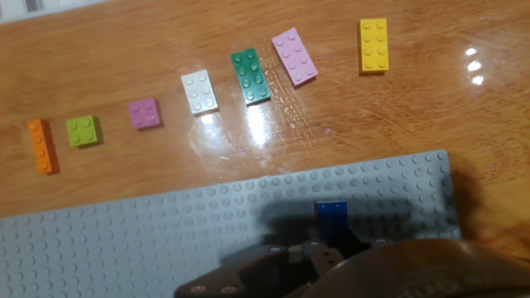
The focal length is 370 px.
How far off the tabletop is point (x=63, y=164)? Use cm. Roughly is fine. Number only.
0

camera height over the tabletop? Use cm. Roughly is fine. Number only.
23

